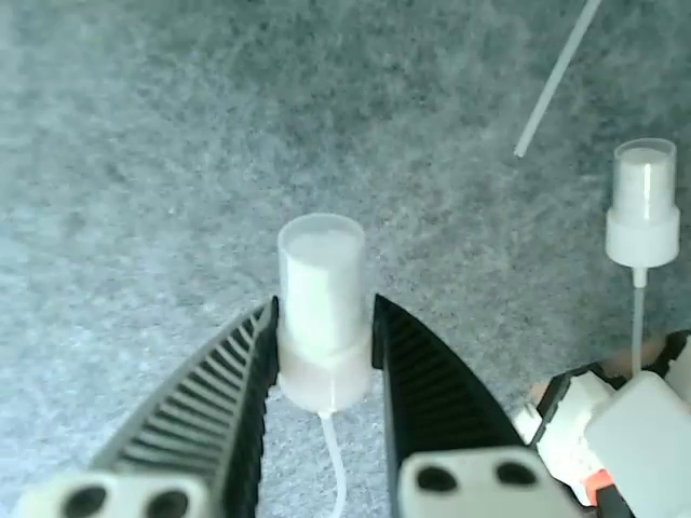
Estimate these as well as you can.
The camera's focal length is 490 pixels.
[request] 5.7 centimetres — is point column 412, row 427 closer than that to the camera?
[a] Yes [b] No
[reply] [b]
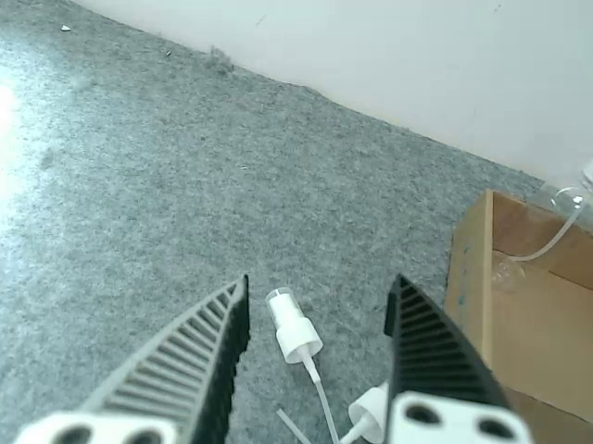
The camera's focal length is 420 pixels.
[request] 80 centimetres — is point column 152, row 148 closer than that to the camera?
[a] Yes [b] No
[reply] [a]
